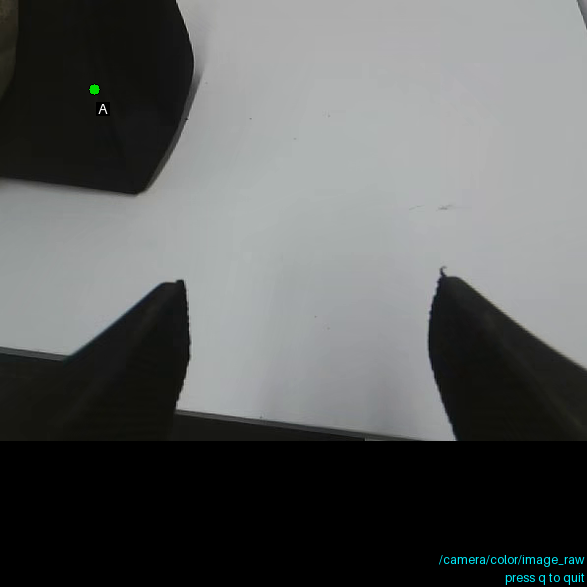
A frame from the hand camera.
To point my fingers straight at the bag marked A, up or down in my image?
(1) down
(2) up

2

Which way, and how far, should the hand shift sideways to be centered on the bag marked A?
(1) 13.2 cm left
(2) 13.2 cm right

1

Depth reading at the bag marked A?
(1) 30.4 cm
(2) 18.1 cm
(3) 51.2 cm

1

